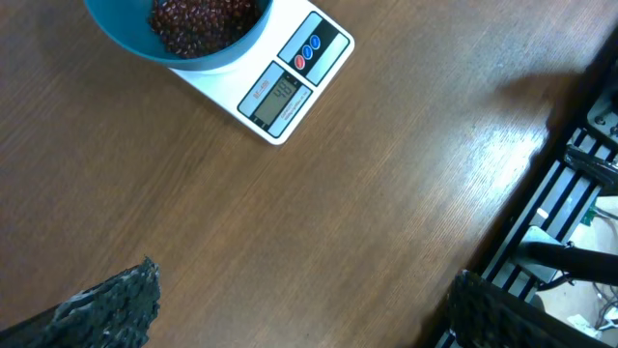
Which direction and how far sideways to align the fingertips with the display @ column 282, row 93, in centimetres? 3 centimetres left
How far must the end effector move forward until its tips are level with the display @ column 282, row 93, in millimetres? 277 millimetres
